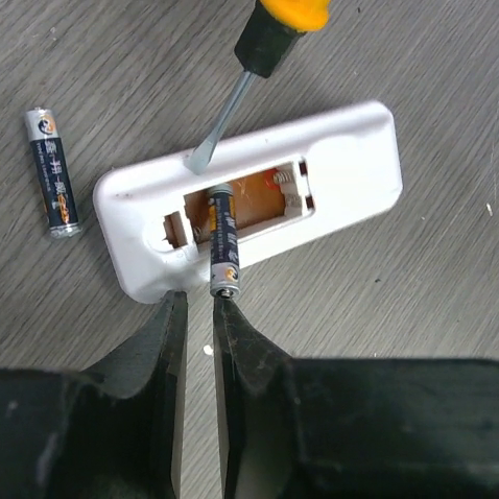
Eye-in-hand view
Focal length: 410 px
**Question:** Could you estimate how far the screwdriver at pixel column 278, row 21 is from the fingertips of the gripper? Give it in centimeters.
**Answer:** Roughly 9.3 centimeters.

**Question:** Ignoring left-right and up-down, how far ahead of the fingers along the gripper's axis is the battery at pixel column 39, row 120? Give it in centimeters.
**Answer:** Estimated 3.3 centimeters.

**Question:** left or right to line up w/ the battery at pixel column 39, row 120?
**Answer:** Pretty sure it's left.

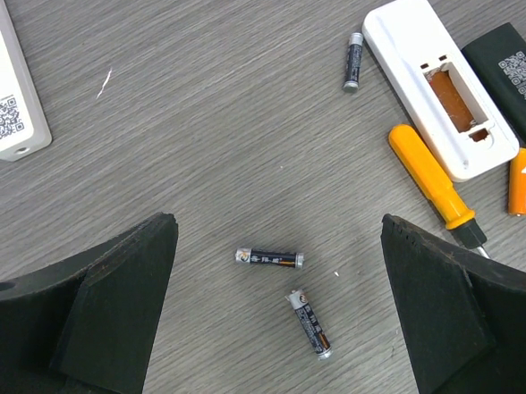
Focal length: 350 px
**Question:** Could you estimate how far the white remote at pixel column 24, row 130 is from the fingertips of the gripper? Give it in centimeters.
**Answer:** Roughly 19.4 centimeters.

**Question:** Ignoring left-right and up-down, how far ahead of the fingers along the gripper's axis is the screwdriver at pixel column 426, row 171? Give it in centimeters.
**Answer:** Estimated 6.1 centimeters.

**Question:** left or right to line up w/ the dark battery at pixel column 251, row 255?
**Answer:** Pretty sure it's left.

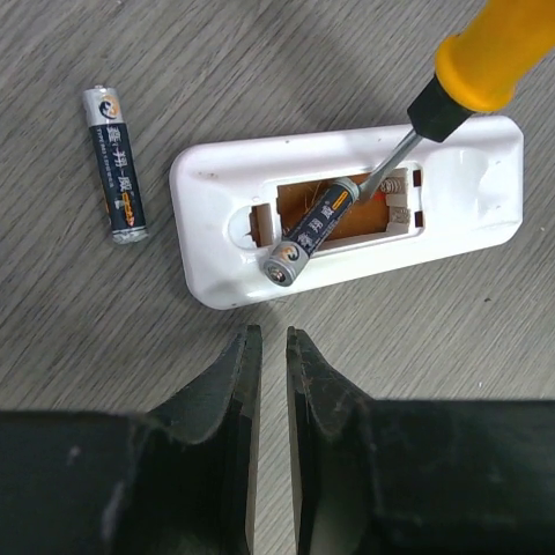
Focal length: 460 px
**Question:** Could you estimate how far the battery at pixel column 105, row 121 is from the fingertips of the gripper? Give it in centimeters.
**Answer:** Roughly 8.0 centimeters.

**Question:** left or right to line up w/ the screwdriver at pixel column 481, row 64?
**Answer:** Pretty sure it's right.

